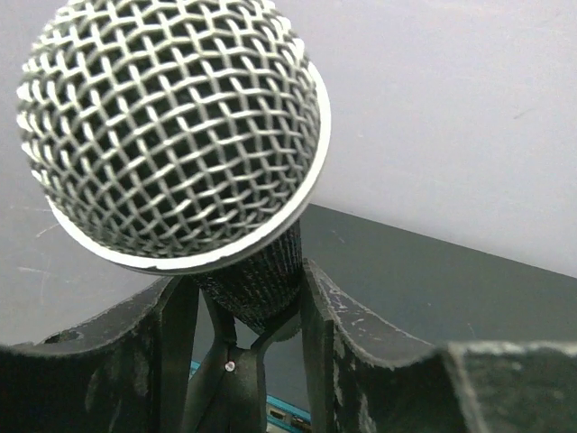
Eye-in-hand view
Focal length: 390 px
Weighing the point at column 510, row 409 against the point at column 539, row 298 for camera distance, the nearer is the point at column 510, row 409.
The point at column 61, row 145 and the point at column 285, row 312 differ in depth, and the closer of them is the point at column 61, row 145.
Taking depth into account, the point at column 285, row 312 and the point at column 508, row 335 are 341 millimeters apart.
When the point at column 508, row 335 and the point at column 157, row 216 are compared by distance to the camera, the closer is the point at column 157, row 216.
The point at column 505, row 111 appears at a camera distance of 436 millimeters.
